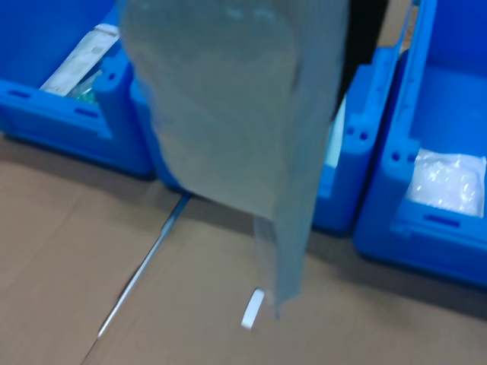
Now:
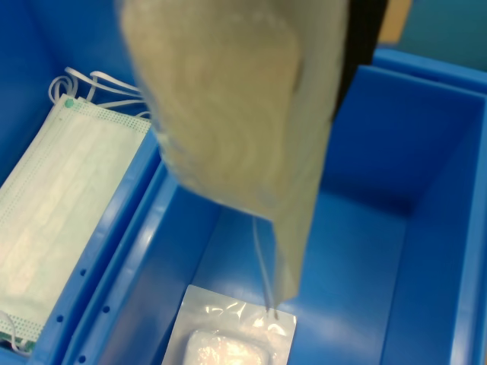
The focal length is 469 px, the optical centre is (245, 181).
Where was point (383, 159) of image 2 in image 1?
out of view
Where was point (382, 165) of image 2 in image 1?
out of view
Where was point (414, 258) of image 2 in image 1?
out of view
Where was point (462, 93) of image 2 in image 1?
out of view
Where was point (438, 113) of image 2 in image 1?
out of view
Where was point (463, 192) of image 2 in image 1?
out of view
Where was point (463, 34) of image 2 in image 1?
out of view
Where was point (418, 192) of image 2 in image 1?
out of view
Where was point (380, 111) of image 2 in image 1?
out of view
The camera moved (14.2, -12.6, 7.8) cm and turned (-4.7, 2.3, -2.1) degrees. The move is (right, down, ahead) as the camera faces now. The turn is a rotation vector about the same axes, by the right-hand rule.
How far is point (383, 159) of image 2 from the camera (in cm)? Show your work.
Match in image 1: out of view, so can't triangulate
Estimated depth ≈ 31.1 cm
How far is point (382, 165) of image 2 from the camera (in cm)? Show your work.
Match in image 1: out of view, so can't triangulate
Estimated depth ≈ 31.7 cm
